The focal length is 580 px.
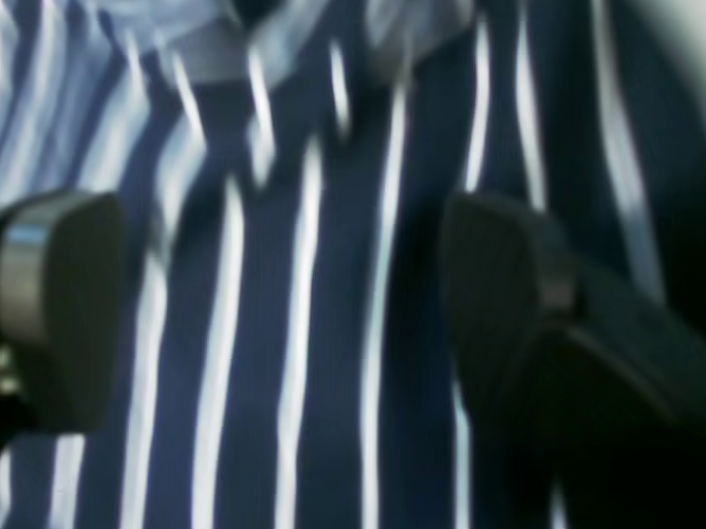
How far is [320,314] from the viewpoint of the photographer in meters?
0.197

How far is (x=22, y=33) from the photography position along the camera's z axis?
238 millimetres

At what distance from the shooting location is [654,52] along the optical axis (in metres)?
0.208

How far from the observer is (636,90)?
206 millimetres

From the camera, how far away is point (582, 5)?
0.697 feet

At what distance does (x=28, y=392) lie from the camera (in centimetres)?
7.8

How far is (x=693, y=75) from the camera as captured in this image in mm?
206

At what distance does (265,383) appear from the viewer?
0.195m
